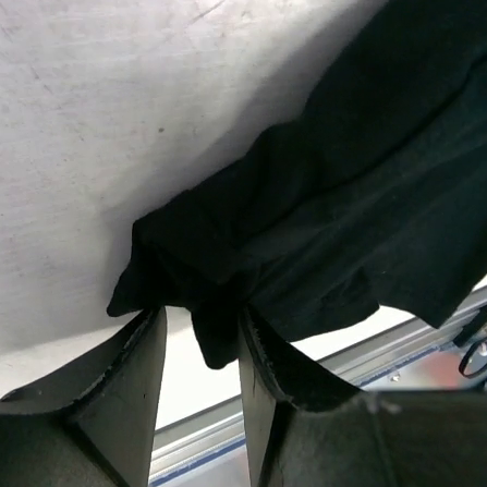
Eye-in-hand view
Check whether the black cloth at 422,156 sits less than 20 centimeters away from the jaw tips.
Yep
